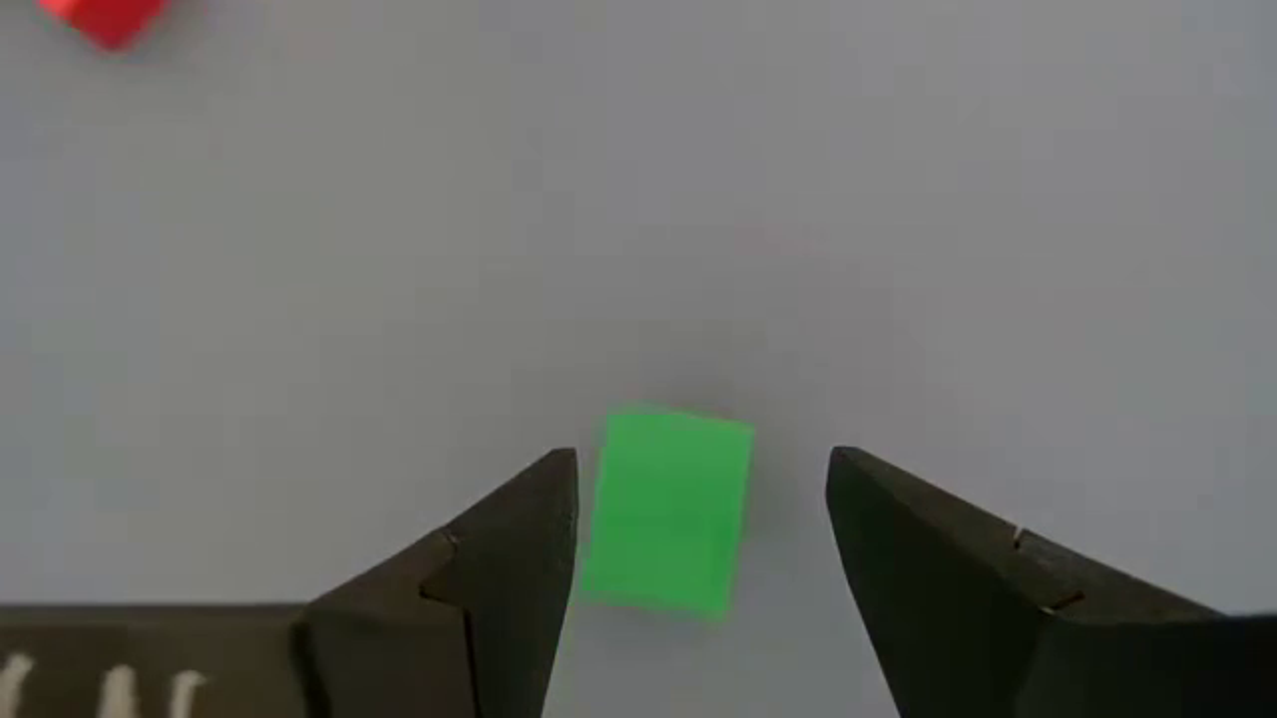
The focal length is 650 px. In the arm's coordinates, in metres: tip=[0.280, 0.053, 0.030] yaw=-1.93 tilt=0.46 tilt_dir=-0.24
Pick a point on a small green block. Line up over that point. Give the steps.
Small green block: pixel (669, 509)
Going straight down, the gripper lands at: (704, 472)
Error right in the image: about -0.006 m
Error up in the image: about -0.006 m
Image right, in the arm's axes = (cos(yaw), sin(yaw)) = (cos(-1.93), sin(-1.93)) = (-0.352, -0.936)
Image up, in the arm's axes = (-sin(yaw), cos(yaw)) = (0.936, -0.352)
Move = error right * image right + error up * image up = -0.006 * (-0.352, -0.936) + (-0.006) * (0.936, -0.352) = (-0.004, 0.008) m
New position = tip + move = (0.280, 0.053) + (-0.004, 0.008) = (0.276, 0.061) m
Distance to move = sqrt((-0.004)^2 + 0.008^2) = 0.009 m
Lined up to begin with (within 0.02 m)? 0.009 < 0.02, so yes
